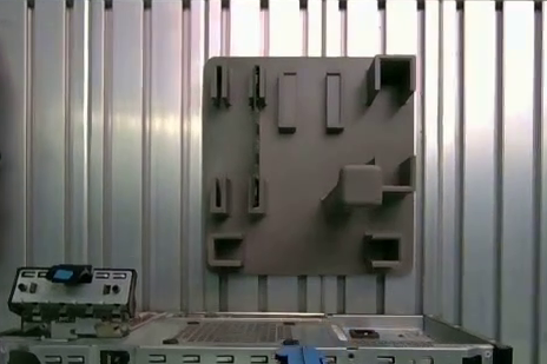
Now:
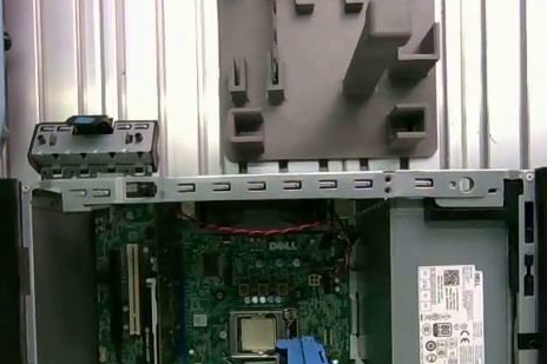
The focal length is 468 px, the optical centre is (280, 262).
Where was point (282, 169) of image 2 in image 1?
[261, 283]
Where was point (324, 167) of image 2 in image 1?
[303, 281]
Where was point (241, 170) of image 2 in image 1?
[221, 285]
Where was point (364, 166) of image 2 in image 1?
[342, 282]
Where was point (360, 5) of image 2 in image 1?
[340, 129]
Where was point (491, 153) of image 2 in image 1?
[465, 272]
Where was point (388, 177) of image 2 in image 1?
[351, 354]
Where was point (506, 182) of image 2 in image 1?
[464, 360]
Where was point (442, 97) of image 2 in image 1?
[419, 216]
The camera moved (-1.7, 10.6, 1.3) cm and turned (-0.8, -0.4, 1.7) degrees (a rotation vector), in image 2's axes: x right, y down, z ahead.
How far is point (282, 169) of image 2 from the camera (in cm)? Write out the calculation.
In image 1: (261, 283)
Lens distortion: small
Corrected for the turn = (261, 283) rotated by (0.8, 0.4, -1.7) degrees = (265, 277)
Parallax in y = 277 − 169 = 108 px
Pixels from centre = 277 − 262 = 15 px
Depth = (focal length × move down − pixels from centre × move ahead) ÷ parallax = (468 × 10.6 − 15 × 1.3) ÷ 108 = (4960.8 − 19.5) ÷ 108 = 4941.3 ÷ 108 = 45.8 cm
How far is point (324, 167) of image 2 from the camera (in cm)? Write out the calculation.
In image 1: (303, 281)
Lens distortion: small
Corrected for the turn = (303, 281) rotated by (0.8, 0.4, -1.7) degrees = (307, 274)
Parallax in y = 274 − 167 = 107 px
Pixels from centre = 274 − 262 = 12 px
Depth = (focal length × move down − pixels from centre × move ahead) ÷ parallax = (468 × 10.6 − 12 × 1.3) ÷ 107 = (4960.8 − 15.6) ÷ 107 = 4945.2 ÷ 107 = 46.2 cm
